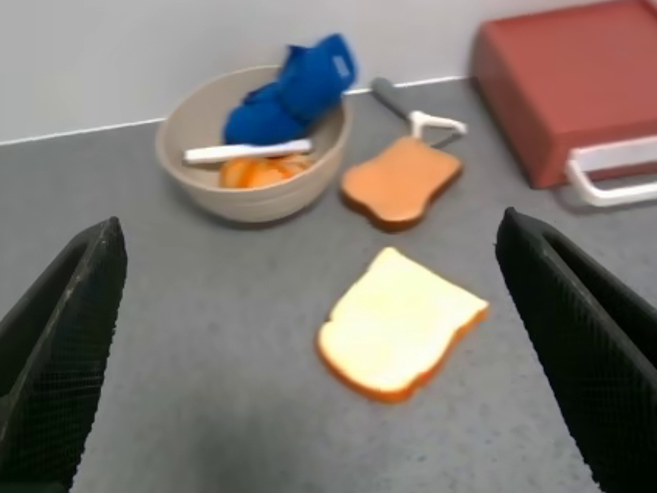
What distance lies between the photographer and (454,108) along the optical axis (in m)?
0.651

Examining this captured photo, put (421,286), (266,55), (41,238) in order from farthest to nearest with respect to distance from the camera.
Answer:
(266,55), (41,238), (421,286)

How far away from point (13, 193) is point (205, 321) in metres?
0.351

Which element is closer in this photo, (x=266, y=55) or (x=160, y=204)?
(x=160, y=204)

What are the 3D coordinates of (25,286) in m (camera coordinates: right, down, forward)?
(-0.333, 0.044, 0.516)

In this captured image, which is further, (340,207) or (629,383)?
(340,207)

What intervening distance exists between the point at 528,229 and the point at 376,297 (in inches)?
14.02

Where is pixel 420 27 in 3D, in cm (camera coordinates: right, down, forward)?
(11.0, -26.7, 63.0)

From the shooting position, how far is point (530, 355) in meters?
0.444

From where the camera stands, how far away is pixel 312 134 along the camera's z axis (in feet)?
1.873

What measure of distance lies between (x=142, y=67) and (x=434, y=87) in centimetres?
38.1

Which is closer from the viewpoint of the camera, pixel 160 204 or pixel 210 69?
pixel 160 204

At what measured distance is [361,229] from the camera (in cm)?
53.9

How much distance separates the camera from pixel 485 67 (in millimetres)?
629

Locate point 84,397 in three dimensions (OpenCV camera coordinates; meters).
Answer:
(-0.045, 0.028, 0.088)

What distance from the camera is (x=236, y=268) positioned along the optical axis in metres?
0.516

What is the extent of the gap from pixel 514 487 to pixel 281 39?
52.9 centimetres

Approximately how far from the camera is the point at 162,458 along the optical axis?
40.0 cm

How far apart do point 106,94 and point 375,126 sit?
0.358 m

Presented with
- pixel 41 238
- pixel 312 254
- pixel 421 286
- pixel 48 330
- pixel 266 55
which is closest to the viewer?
pixel 48 330

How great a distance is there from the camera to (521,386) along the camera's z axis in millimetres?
427

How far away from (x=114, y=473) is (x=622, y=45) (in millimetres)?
668

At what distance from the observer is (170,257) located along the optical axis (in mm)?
530
